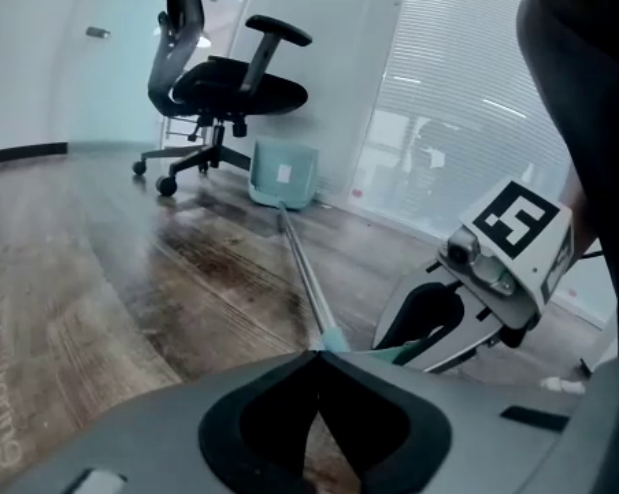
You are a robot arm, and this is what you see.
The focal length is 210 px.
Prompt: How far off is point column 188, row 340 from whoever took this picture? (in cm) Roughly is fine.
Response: It's 18 cm away.

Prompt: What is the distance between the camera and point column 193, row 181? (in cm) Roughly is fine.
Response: Around 84 cm.

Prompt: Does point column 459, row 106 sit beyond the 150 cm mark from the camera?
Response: No

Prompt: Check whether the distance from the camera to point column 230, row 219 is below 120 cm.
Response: Yes

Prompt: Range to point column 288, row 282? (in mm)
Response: The depth is 324 mm.

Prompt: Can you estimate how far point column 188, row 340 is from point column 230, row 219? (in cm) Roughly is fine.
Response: Around 39 cm, point to point.

